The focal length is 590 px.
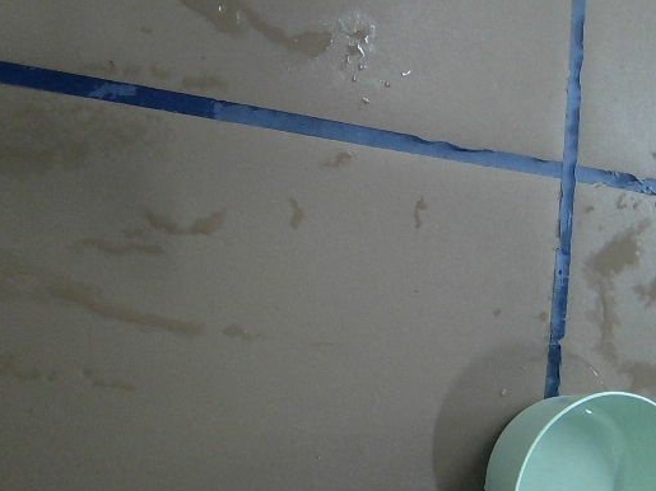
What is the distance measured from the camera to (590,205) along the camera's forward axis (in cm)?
36.1

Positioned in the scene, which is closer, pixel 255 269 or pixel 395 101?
pixel 255 269

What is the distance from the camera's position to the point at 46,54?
278 mm

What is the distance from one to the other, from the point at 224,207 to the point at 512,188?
0.547ft

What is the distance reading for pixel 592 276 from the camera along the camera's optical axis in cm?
35.9

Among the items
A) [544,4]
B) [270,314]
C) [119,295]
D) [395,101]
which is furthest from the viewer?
[544,4]

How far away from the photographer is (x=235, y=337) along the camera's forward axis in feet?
0.971

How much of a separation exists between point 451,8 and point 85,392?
281mm

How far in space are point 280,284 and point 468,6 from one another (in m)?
0.192

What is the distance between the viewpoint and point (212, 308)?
0.293 meters

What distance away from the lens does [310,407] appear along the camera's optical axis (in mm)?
305

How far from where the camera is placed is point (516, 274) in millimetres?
344

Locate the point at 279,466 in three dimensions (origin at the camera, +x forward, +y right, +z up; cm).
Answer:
(29.9, -2.5, -11.3)

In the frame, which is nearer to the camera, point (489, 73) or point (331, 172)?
point (331, 172)

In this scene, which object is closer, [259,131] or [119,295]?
[119,295]

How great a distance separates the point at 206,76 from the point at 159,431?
0.577 feet

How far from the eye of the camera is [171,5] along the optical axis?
295mm

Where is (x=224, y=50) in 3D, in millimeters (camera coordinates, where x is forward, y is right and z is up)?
(302, -52, 98)

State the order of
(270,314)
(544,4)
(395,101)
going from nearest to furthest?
(270,314) < (395,101) < (544,4)

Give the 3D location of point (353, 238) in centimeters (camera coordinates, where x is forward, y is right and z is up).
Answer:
(31.6, 1.4, 0.4)

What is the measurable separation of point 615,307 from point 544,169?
97mm

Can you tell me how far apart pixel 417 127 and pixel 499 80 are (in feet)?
0.200

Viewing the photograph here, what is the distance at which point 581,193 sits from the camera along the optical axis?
360 millimetres
